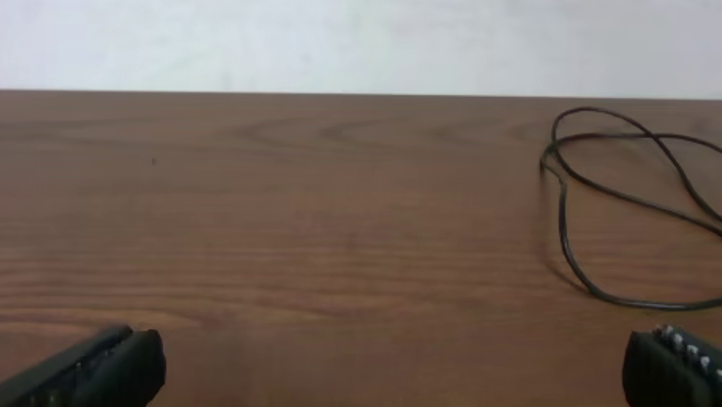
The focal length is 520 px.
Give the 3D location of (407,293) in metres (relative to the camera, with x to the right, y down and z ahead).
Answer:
(0.032, 0.060, 0.347)

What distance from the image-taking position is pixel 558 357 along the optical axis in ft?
1.011

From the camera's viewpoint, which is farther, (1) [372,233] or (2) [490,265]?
(1) [372,233]

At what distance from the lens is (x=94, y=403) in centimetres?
8.5

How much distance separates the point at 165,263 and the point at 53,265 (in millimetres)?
70

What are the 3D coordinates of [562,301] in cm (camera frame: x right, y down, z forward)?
(13.8, 6.7, 34.5)

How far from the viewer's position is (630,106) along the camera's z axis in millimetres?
637

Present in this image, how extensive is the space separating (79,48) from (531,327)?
517 mm

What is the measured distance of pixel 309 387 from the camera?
286mm

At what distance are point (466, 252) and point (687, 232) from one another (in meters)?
0.201

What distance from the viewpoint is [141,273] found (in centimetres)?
35.1

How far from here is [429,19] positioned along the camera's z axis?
571 mm

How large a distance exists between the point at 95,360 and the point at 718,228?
486mm

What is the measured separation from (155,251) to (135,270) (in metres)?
0.020

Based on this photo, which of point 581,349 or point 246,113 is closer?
point 581,349

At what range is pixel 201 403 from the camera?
276 mm

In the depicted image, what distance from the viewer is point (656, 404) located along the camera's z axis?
0.091m

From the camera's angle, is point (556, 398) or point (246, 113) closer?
point (556, 398)

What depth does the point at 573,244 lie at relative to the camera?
39.9cm

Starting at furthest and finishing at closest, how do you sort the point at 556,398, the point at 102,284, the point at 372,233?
the point at 372,233 > the point at 102,284 > the point at 556,398

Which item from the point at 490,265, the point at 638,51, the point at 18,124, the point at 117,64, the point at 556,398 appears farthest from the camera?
the point at 638,51

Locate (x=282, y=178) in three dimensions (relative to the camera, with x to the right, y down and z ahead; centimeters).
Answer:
(-6.8, -2.3, 45.5)

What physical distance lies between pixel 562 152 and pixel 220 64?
383mm
